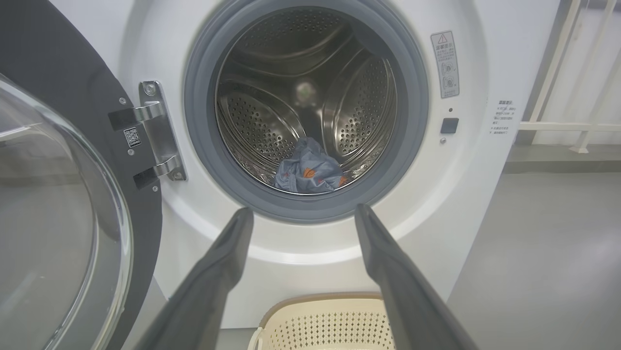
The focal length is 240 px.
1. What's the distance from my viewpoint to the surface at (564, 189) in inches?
45.3
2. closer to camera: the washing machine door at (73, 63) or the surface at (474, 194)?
washing machine door at (73, 63)
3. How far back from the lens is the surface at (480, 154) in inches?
13.4
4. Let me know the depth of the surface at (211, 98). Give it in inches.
12.8
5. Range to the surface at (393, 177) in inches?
15.0
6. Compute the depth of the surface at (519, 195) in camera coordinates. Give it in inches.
43.0
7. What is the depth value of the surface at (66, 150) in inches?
7.8
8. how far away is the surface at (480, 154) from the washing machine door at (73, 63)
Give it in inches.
18.9
